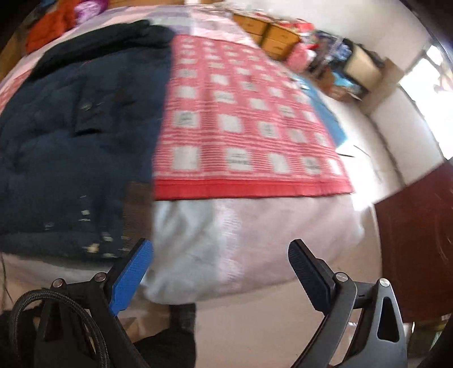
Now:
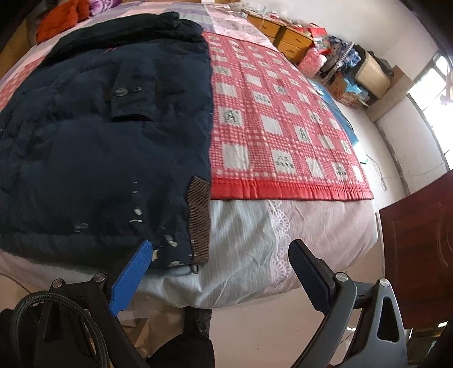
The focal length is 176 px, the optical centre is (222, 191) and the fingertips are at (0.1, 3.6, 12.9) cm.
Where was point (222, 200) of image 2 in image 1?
[168, 201]
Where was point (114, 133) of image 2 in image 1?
[76, 146]
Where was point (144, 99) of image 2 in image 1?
[102, 113]
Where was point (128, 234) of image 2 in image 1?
[78, 230]
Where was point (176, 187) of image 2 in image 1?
[115, 191]
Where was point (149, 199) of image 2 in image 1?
[94, 202]
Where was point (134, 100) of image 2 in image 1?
[93, 115]
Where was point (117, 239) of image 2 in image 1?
[72, 236]
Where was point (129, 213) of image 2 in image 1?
[79, 214]
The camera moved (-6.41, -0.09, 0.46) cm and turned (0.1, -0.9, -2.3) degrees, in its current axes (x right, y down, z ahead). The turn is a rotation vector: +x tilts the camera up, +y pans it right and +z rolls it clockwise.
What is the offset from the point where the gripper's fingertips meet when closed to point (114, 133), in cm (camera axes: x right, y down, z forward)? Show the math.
Same point in image 1: (76, 146)
Lens distortion: too large to triangulate
Depth by eye ≈ 15.8 cm
Right of the camera ≈ -11.7 cm
Down from the camera ≈ -6.2 cm
Offset = (right, down, depth) − fingertips = (-11.7, -6.2, 15.8) − (0.1, 3.6, 12.9) = (-11.8, -9.8, 2.9) cm
If I closed now, would that point be between the fingertips? no
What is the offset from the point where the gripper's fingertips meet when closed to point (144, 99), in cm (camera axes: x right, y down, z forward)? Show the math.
Same point in image 1: (102, 113)
Lens distortion: too large to triangulate
Depth by eye ≈ 18.9 cm
Right of the camera ≈ -10.1 cm
Down from the camera ≈ -11.8 cm
Offset = (right, down, depth) − fingertips = (-10.1, -11.8, 18.9) − (0.1, 3.6, 12.9) = (-10.2, -15.4, 6.0) cm
If I closed now, would that point be between the fingertips? no
